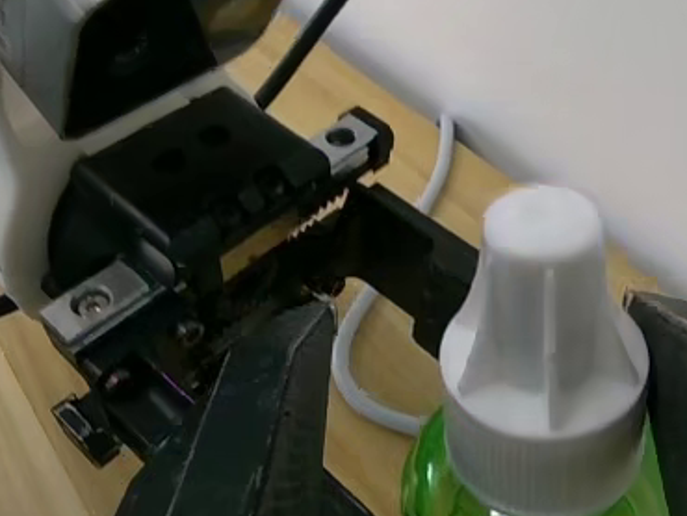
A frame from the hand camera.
Q: Would you say pixel (95, 132) is behind pixel (507, 249), depth-wise, from the camera's view?
A: Yes.
Q: Would you say pixel (569, 318) is behind pixel (221, 208), depth-wise, from the camera's view?
A: No.
Q: Would you say pixel (487, 299) is behind pixel (318, 143), depth-wise, from the camera's view?
A: No.
Q: How far is pixel (221, 208) to pixel (95, 132) (cm)?
A: Around 2.6 cm, point to point.
Q: Please tell me the depth of pixel (229, 500) as seen from the camera. Use cm.
A: I'd say 6.3 cm.
Q: Let me check the distance from pixel (569, 318) to pixel (229, 500). Use cm.
A: Estimated: 4.1 cm.
Q: how far away is pixel (507, 249) from pixel (318, 143)
Use cm.
A: Looks like 7.5 cm.
